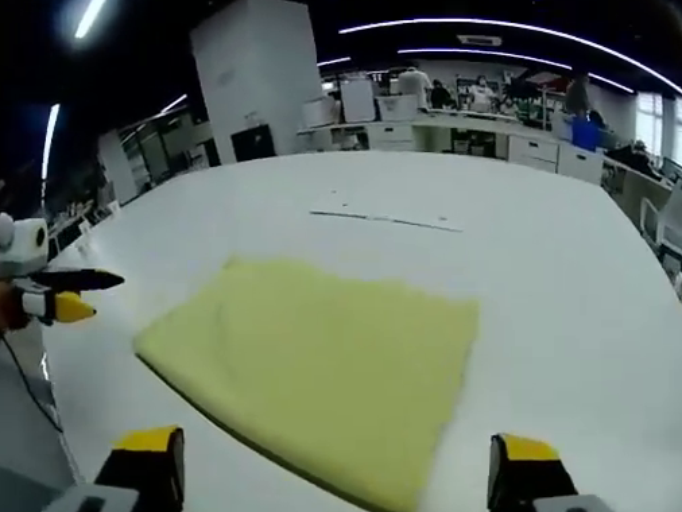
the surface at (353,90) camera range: 208.3 centimeters
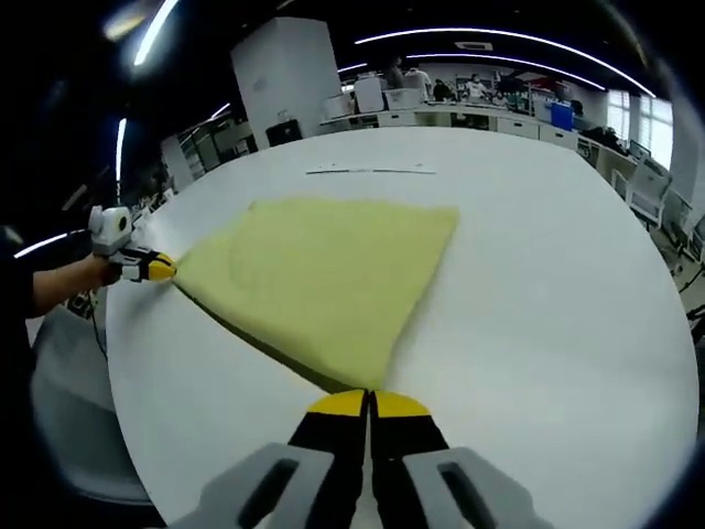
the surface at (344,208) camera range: 29.6 centimeters
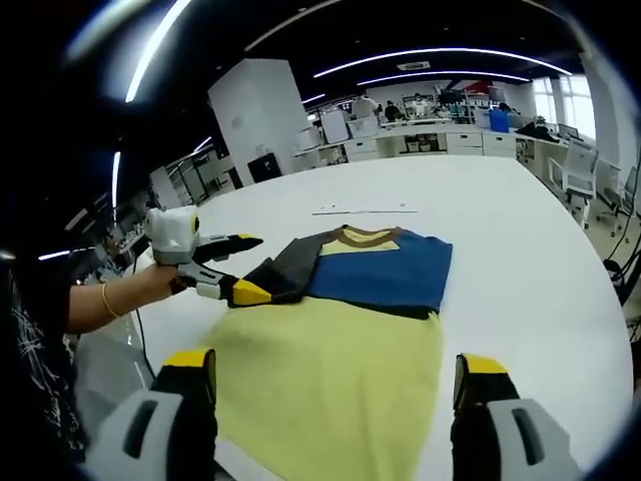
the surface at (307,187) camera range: 86.9 centimeters
